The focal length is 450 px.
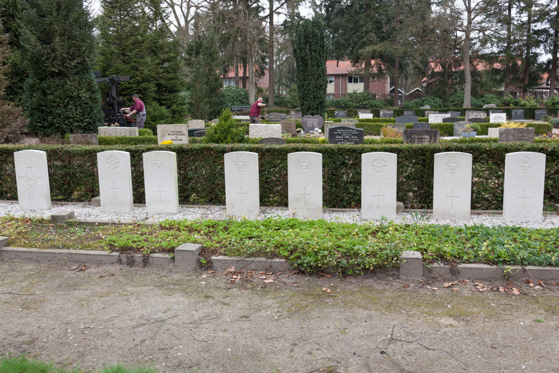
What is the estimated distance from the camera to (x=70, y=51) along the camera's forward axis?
1562 cm

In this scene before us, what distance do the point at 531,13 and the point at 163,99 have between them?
3334cm

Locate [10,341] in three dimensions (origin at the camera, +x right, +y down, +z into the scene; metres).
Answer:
(-2.16, 1.24, 3.59)

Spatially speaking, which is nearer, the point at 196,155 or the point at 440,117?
the point at 196,155

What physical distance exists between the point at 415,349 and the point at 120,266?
11.9ft

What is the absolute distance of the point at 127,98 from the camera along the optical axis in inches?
941

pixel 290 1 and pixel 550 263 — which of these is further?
pixel 290 1

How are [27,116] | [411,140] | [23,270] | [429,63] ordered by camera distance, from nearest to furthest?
[23,270] < [411,140] < [27,116] < [429,63]

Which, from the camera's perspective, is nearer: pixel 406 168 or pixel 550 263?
pixel 550 263

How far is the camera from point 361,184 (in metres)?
7.09

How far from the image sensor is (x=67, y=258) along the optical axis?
5.66m

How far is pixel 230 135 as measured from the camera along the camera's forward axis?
11586 mm

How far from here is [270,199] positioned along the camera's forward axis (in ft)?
26.9

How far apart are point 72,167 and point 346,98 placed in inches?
1489

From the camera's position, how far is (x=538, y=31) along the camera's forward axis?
42250mm

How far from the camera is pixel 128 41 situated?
23.8m

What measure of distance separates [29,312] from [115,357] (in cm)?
141

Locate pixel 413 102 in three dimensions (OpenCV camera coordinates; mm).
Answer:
(13045, -8136, 43344)

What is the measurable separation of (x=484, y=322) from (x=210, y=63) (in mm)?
26573

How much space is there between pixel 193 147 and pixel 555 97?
3892cm

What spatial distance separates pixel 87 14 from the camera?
16109 millimetres

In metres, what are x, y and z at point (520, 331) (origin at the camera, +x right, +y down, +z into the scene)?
(1.98, 1.19, 3.67)

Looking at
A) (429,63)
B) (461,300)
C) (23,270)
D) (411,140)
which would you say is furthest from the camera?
(429,63)
